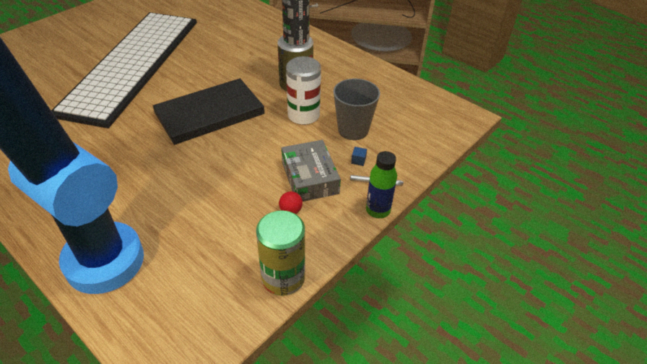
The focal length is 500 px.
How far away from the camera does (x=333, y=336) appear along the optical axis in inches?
65.79

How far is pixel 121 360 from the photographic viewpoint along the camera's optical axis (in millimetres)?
664

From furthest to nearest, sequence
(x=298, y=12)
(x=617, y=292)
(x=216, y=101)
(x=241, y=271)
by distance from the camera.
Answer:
(x=617, y=292)
(x=216, y=101)
(x=298, y=12)
(x=241, y=271)

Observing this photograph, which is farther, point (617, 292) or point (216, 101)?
point (617, 292)

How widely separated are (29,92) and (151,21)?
0.803 meters

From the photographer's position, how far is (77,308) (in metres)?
0.715

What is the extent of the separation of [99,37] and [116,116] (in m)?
0.341

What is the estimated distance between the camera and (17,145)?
53.7 cm

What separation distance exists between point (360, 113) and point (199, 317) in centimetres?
45.4

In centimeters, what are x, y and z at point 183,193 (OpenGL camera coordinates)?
(-24.5, -2.0, -87.5)

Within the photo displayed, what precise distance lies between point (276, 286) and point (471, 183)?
1641 mm

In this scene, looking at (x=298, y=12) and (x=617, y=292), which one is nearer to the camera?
(x=298, y=12)

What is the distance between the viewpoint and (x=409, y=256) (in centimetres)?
190.7

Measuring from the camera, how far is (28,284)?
69.93 inches

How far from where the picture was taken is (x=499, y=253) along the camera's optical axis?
1925 millimetres

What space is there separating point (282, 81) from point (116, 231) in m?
0.496

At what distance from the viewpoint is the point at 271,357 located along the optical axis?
161.5 centimetres

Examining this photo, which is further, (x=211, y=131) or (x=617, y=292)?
(x=617, y=292)

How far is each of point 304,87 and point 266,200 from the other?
231 mm

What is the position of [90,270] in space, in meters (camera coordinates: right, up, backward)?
(-0.334, -0.127, -0.719)

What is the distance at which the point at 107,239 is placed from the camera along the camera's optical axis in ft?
2.307

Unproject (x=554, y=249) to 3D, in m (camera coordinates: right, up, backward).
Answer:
(0.896, -0.262, -1.947)

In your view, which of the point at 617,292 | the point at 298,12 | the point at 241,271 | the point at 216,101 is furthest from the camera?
the point at 617,292
